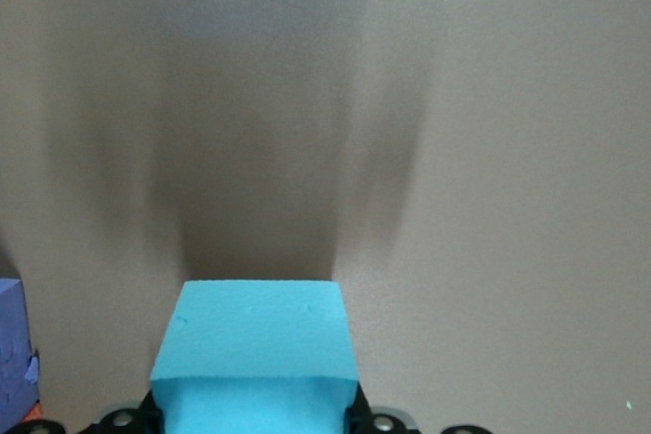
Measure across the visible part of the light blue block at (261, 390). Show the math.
Actual span ≈ 5.6 cm
Endpoints: (152, 390), (355, 390)
Span in pixels = 355 − 152 = 203 px
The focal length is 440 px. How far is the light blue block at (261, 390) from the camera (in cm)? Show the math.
Distance = focal length × actual span / span in pixels = 440 × 5.6 / 203 = 12.1 cm
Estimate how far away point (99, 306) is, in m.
0.195
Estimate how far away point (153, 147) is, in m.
0.175
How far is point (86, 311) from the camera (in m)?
0.195
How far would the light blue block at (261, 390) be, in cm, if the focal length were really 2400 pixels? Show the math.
Distance = focal length × actual span / span in pixels = 2400 × 5.6 / 203 = 66.2 cm
